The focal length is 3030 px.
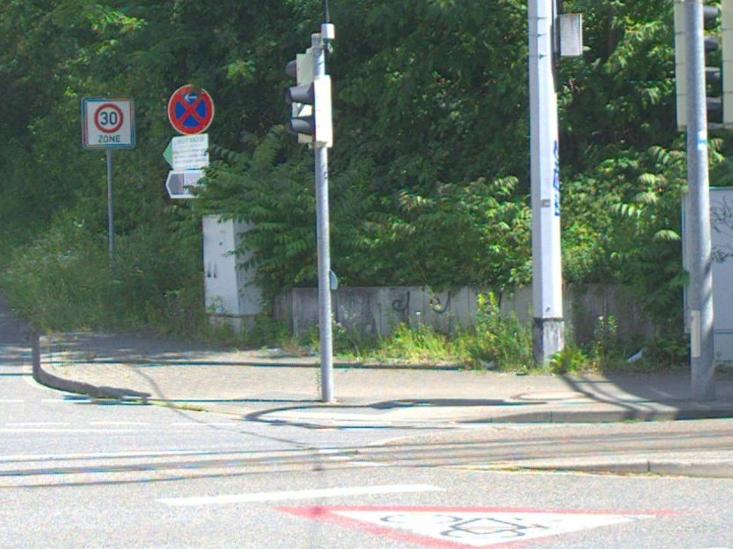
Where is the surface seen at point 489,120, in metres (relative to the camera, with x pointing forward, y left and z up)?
(32.60, -1.32, 1.63)

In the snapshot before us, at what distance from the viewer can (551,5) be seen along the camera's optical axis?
33381 millimetres

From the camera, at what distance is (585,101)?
32073 millimetres

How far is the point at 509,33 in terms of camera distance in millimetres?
32421

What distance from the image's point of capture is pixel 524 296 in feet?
102

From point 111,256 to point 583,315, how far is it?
13712 millimetres

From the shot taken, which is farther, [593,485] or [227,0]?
[227,0]

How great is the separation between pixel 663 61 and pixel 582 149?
266 centimetres

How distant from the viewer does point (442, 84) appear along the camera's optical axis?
1300 inches

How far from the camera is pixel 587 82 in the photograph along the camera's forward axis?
3201 centimetres

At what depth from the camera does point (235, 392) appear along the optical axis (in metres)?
28.2

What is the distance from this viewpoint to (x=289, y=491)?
1669cm

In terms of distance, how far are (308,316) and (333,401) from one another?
5060 millimetres

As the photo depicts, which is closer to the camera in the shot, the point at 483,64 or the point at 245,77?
the point at 483,64

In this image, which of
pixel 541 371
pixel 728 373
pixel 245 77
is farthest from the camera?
pixel 245 77

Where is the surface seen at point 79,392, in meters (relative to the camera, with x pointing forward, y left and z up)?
(28.69, 2.72, -1.12)

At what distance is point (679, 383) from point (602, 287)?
255 cm

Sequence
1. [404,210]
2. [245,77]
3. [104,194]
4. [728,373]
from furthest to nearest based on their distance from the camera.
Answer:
[104,194], [245,77], [404,210], [728,373]

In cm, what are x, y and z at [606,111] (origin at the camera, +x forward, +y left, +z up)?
(3239, -255, 172)

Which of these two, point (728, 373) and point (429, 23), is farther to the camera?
point (429, 23)

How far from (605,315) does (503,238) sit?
135 cm

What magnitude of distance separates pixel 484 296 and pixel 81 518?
16.0 meters

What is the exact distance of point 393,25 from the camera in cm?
3371
